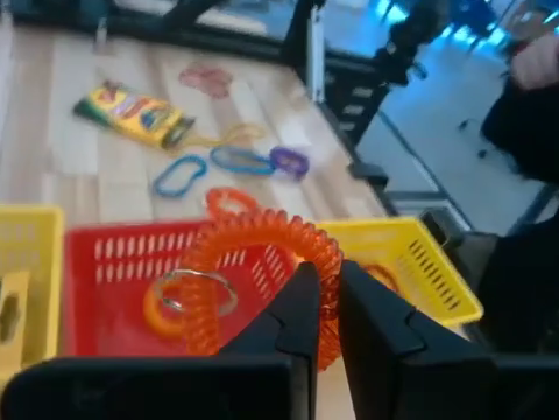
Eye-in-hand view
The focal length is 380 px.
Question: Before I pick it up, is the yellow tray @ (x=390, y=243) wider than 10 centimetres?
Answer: no

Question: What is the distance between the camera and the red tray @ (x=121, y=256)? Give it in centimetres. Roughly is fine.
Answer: 27

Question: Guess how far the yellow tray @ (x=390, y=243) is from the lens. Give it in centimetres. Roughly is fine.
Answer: 39

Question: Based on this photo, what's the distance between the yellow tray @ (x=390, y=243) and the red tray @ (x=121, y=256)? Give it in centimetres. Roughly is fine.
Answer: 25

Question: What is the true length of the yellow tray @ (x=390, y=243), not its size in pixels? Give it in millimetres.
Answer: 133

